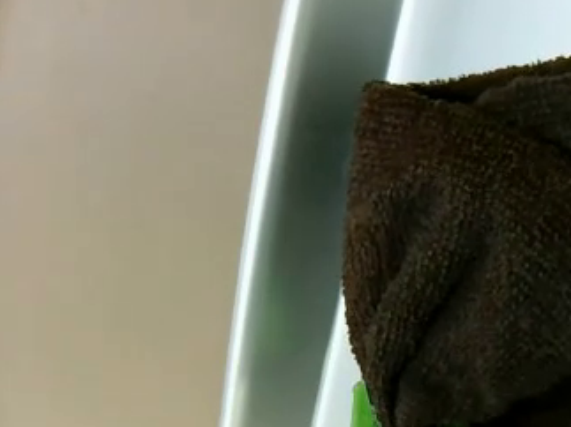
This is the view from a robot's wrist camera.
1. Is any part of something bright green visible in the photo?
Yes, a bit of something bright green shows near the bottom edge.
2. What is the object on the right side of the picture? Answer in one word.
Towel
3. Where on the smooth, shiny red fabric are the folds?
The fabric is brown and rough, not shiny red.
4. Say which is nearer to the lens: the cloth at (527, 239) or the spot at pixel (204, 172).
cloth at (527, 239)
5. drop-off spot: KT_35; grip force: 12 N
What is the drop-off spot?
KT_35
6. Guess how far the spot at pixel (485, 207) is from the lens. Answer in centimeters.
11.3
